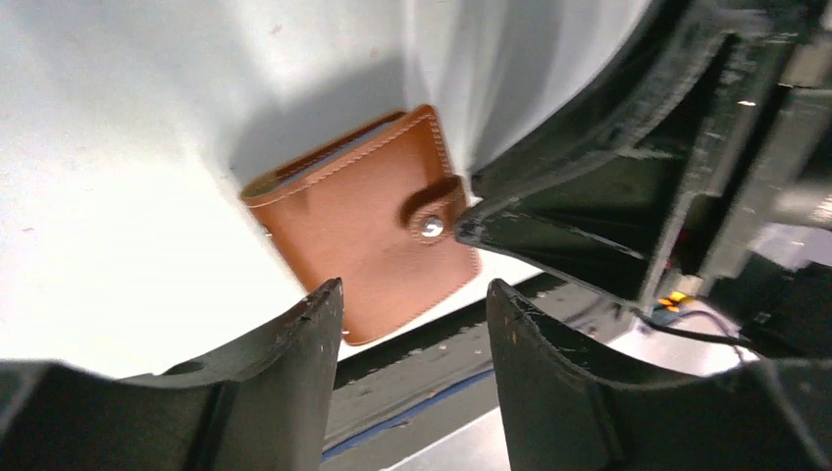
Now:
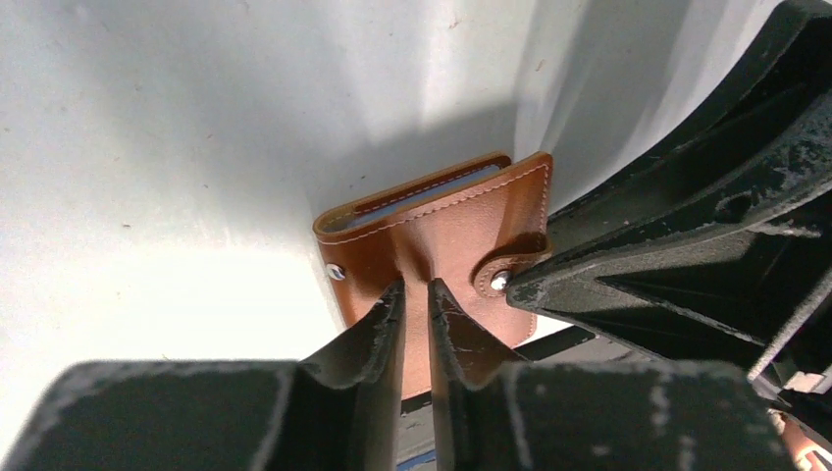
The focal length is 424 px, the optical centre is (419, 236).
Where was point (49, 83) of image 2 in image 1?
out of view
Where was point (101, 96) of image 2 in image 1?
out of view
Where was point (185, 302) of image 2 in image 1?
[102, 290]
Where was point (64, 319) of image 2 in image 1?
out of view
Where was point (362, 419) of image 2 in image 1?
on the gripper
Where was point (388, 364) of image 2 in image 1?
on the gripper
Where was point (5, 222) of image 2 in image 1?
out of view
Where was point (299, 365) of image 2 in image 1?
on the gripper
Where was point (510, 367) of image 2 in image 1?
on the gripper
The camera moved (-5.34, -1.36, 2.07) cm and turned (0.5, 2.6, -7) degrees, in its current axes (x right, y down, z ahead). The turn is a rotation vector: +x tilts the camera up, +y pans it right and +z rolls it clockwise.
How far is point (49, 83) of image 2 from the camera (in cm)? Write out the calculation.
Match in image 1: out of view, so can't triangulate
Estimated depth ≈ 8.3 cm
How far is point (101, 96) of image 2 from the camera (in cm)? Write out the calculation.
Match in image 1: out of view, so can't triangulate
Estimated depth ≈ 8.8 cm
